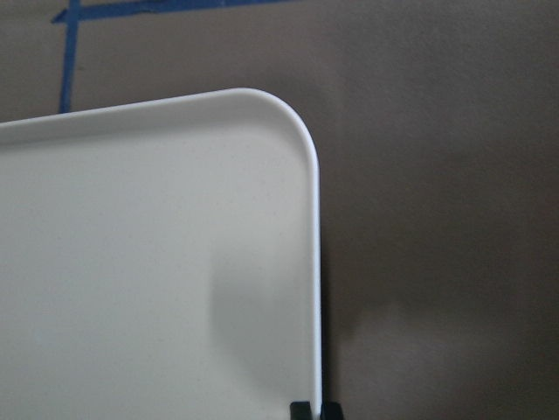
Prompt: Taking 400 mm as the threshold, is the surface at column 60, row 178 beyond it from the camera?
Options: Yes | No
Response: No

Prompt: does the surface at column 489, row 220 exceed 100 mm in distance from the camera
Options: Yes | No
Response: Yes

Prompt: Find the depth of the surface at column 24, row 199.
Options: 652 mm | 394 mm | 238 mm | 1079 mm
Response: 238 mm

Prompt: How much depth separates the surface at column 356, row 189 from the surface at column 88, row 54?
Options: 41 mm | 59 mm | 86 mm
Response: 59 mm

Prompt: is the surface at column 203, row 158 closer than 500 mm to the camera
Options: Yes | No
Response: Yes

